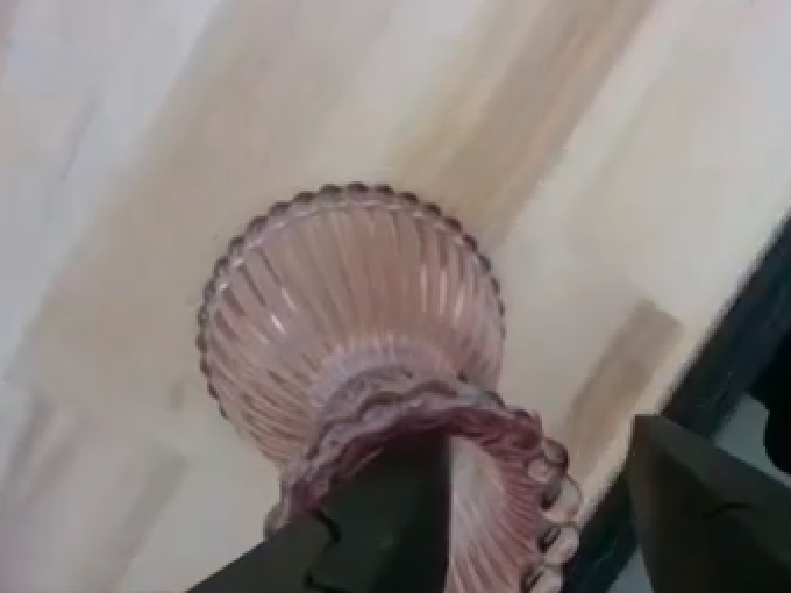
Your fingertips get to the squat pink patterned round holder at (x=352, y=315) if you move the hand 3.5 cm left, 0.2 cm up and 4.9 cm forward.
